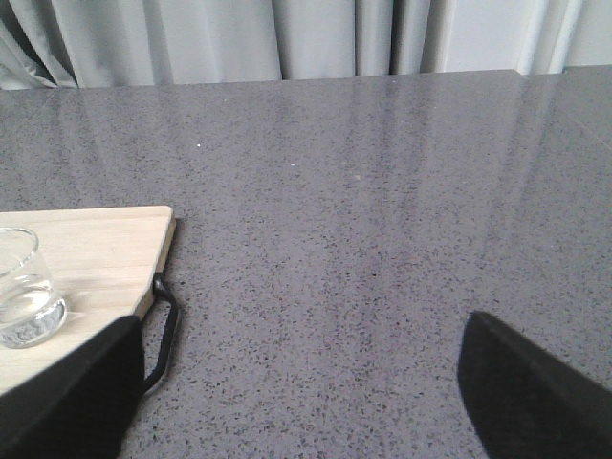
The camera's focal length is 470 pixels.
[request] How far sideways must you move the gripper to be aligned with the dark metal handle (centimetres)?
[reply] Left 10.4 cm
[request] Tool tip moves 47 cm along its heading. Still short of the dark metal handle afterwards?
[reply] No
